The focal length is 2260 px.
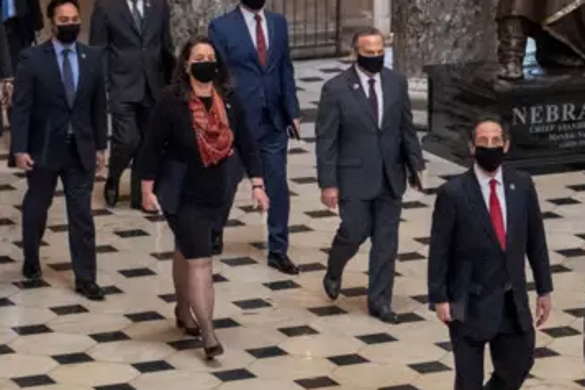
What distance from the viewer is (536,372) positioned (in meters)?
10.4

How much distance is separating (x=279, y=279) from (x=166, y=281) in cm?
60

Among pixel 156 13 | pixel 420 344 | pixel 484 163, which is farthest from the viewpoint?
pixel 156 13

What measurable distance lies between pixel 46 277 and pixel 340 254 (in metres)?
1.72

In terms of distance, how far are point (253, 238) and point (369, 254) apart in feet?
3.95

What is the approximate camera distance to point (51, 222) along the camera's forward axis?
13212 millimetres

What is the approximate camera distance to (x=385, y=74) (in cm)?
1093

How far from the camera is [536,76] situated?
47.7 ft

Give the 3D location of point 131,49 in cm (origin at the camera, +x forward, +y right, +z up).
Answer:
(1300, -92, 83)

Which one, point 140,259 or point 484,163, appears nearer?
point 484,163

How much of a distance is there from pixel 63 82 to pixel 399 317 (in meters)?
2.07

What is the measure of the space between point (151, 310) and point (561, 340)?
208cm

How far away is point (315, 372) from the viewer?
34.3 feet

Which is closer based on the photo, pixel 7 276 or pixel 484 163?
pixel 484 163

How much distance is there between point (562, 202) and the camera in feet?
44.7

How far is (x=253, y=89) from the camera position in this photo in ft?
39.2

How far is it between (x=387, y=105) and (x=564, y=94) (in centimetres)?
371

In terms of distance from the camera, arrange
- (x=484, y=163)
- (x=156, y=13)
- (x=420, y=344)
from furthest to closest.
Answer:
1. (x=156, y=13)
2. (x=420, y=344)
3. (x=484, y=163)

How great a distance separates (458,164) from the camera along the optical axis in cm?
1467

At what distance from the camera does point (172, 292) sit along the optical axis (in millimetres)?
11739

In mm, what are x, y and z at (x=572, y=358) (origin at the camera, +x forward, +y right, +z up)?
(10642, 1322, -769)

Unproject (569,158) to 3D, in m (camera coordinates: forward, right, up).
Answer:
(14.50, 1.78, 0.24)

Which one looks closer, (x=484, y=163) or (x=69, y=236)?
(x=484, y=163)
